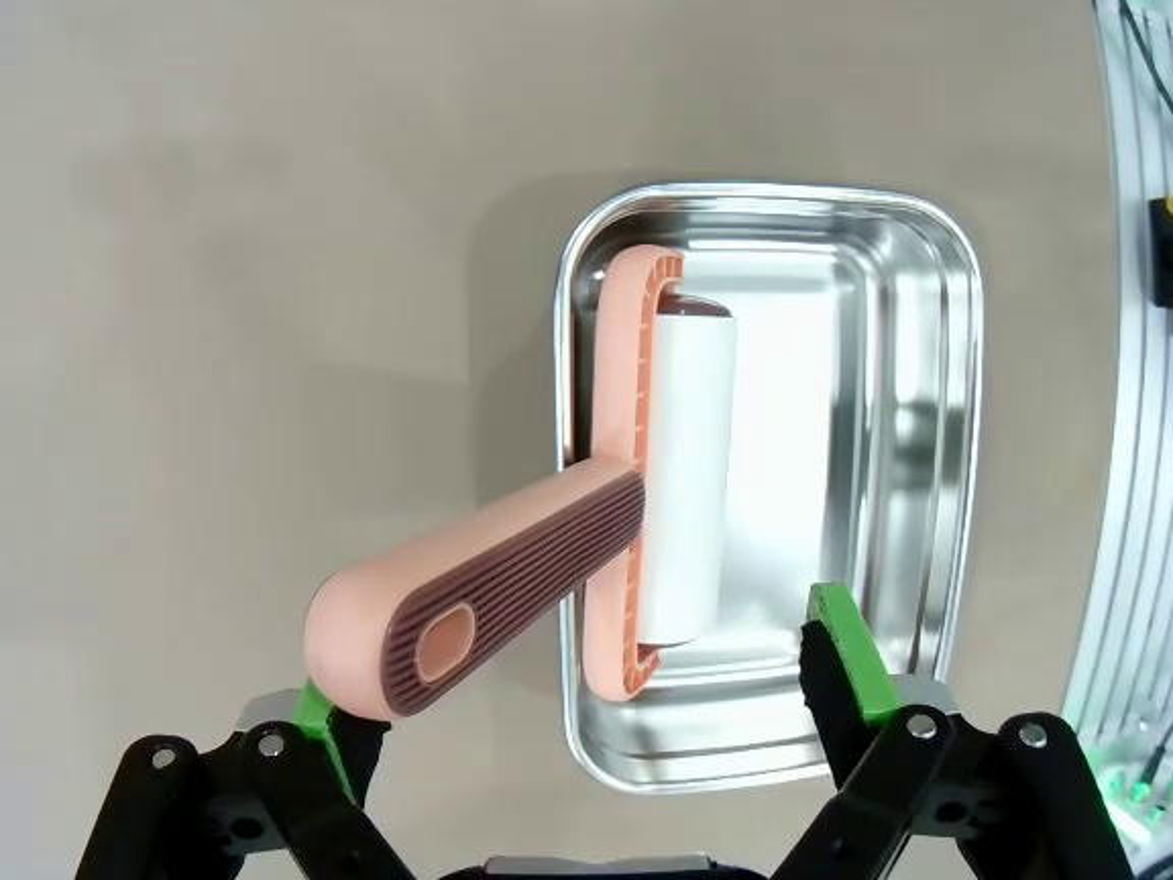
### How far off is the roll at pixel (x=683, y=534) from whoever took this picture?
20.8cm

